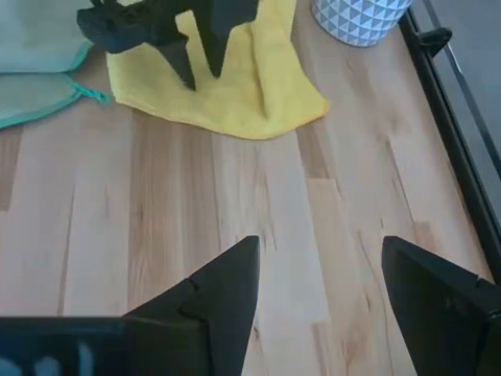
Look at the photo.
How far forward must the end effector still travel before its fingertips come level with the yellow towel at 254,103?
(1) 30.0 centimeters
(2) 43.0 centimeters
1
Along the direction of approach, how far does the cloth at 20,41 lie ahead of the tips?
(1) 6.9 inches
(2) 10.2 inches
2
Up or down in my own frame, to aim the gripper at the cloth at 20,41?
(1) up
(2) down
1
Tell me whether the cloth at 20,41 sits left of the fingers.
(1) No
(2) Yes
2
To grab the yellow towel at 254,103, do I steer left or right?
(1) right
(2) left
2
